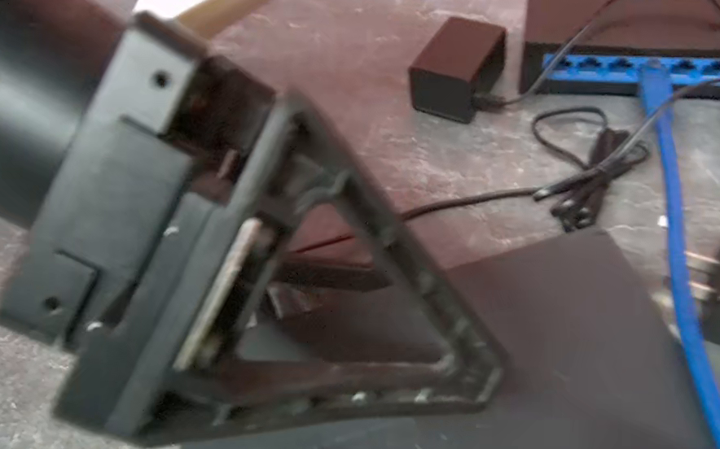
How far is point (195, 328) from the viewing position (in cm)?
10.1

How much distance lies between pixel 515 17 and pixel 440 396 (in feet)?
0.904

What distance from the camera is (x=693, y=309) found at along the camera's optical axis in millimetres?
175

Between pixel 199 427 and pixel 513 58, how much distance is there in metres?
0.270

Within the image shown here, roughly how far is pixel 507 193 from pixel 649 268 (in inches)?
2.66

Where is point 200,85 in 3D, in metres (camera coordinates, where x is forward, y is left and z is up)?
(0.119, 0.033, 0.027)

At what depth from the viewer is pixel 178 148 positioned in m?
0.111

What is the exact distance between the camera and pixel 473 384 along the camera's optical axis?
0.133 m

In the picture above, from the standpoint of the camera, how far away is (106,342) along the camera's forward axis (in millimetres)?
101

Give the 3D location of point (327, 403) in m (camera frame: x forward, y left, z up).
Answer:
(0.122, 0.007, -0.037)

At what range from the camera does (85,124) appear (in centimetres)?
10.7

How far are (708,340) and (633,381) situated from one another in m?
0.051

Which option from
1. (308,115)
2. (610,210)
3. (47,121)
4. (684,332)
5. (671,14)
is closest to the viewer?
(308,115)

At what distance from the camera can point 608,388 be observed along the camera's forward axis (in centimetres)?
16.3

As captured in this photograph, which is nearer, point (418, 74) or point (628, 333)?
point (628, 333)

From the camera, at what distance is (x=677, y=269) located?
0.614 feet

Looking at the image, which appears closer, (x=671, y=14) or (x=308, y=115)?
(x=308, y=115)

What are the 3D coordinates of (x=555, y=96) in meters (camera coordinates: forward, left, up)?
(0.287, -0.104, 0.064)

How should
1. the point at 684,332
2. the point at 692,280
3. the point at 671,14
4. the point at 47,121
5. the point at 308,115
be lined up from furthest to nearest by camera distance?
the point at 671,14, the point at 692,280, the point at 684,332, the point at 47,121, the point at 308,115

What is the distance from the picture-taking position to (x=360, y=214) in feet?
0.359

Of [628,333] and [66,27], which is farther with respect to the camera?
[628,333]

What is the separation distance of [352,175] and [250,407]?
0.048 m

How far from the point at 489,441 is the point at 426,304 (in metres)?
0.062
